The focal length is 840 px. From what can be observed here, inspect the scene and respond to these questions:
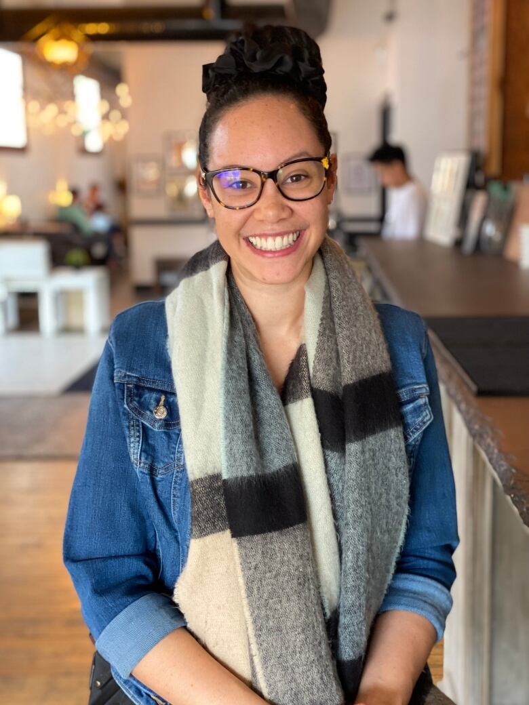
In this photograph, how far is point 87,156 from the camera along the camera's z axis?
17594mm

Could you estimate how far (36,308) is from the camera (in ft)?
34.0

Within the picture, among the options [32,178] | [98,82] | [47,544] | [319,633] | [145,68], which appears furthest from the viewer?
[98,82]

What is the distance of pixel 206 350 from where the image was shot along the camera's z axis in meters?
1.22

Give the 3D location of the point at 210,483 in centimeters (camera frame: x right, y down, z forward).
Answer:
(-7, 18, 115)

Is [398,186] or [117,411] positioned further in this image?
[398,186]

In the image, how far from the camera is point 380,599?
49.2 inches

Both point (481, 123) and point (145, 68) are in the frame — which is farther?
point (145, 68)

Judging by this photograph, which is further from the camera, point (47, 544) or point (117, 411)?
point (47, 544)

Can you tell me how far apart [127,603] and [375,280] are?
10.7 ft

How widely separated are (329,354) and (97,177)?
708 inches

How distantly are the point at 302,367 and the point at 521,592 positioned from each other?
3.75 ft

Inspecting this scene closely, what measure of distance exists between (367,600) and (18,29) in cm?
1000

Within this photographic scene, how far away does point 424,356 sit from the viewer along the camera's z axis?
1320mm

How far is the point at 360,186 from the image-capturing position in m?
11.1

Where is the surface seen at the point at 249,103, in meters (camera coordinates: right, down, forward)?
(-0.02, -0.35, 1.19)

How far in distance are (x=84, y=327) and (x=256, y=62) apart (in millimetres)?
7985

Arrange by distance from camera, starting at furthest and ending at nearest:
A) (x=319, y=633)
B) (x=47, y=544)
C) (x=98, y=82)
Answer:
(x=98, y=82) → (x=47, y=544) → (x=319, y=633)

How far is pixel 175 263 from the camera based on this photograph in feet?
36.3

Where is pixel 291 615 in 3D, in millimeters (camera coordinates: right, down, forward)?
(37, 355, 1136)

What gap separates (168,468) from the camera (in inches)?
47.8

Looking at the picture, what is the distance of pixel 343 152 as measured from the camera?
36.1 ft

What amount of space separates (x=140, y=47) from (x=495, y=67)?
247 inches
